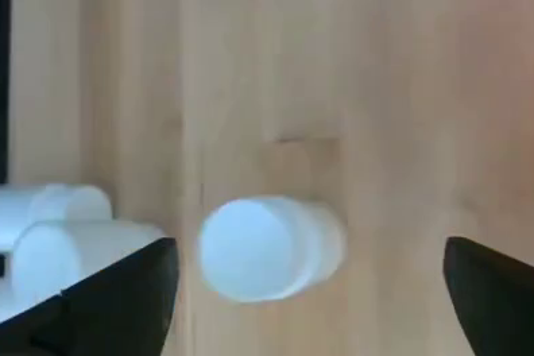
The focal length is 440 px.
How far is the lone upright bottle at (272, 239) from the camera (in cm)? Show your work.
Actual size ≈ 3.6 cm
Endpoints: (272, 196), (272, 300)
Size in pixels = 300 - 196 = 104 px
Distance from the camera = focal length * actual size / size in pixels = 440 * 3.6 / 104 = 15.2 cm
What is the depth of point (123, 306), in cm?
7.6
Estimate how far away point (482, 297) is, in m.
0.090
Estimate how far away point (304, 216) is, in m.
0.160
